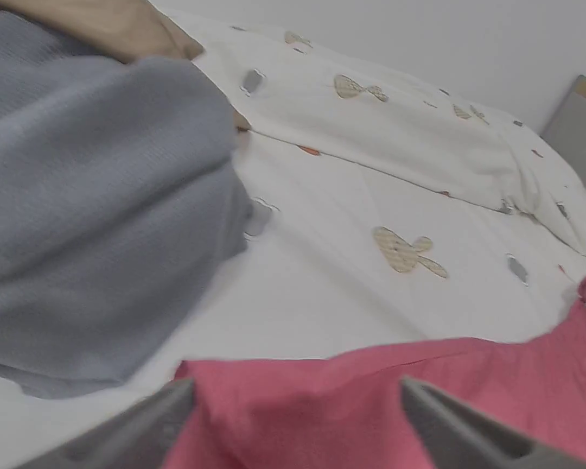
Prompt: Okay, the surface at column 110, row 361 versus the surface at column 275, row 182: which one's closer to the camera?
Response: the surface at column 110, row 361

Prompt: Range to the surface at column 295, row 316 in cm?
Response: 18.2 cm

Prompt: From this vantage point, how far off is the surface at column 152, row 222 in cm?
Response: 10.6 cm

Prompt: How far away from the viewer does the surface at column 71, row 134 sit in cm?
Response: 7.5 cm

Prompt: What is the true 3D distance from the surface at column 71, row 134 to the surface at column 220, row 208 in cm?
Response: 8.1 cm

Prompt: Estimate the distance between the camera and the surface at column 220, row 208. Report lengths in cm.
Response: 14.6 cm

Prompt: depth from camera for the surface at column 205, row 124
Report lengths in cm.
Response: 13.9 cm

